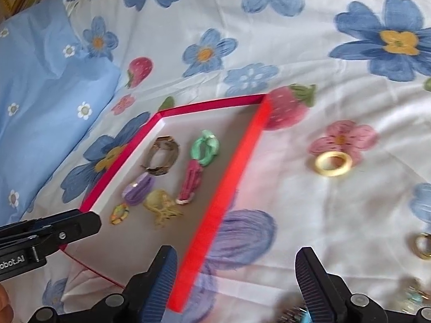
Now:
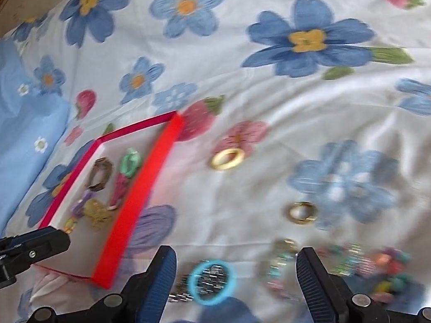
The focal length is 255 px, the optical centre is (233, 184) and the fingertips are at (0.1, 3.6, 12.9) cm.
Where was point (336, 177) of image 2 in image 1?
out of view
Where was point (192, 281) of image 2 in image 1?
[306, 320]
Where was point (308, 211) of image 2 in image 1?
out of view
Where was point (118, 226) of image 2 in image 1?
[200, 233]
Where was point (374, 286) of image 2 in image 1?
out of view
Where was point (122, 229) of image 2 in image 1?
[203, 235]
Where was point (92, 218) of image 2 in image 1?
[157, 214]
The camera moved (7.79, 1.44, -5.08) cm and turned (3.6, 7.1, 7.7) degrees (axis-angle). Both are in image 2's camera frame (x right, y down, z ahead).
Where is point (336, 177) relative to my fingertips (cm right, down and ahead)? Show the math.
Match in image 1: out of view, so can't triangulate
Depth ≈ 23.6 cm
Right of the camera ≈ 10.1 cm
Down from the camera ≈ -0.7 cm
From the fingertips = (right, down, depth) - fingertips = (10.1, -0.7, 23.6) - (0.1, 3.6, 12.9) = (10.0, -4.3, 10.7) cm
Between the fingers? no
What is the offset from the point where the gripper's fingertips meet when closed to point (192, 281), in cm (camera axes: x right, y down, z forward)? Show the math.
Match in image 1: (306, 320)
Lens distortion: too large to triangulate
Depth ≈ 20.1 cm
Right of the camera ≈ -3.4 cm
Down from the camera ≈ 8.1 cm
From the fingertips = (right, down, depth) - fingertips = (-3.4, 8.1, 20.1) - (0.1, 3.6, 12.9) = (-3.5, 4.5, 7.2) cm
Between the fingers? no
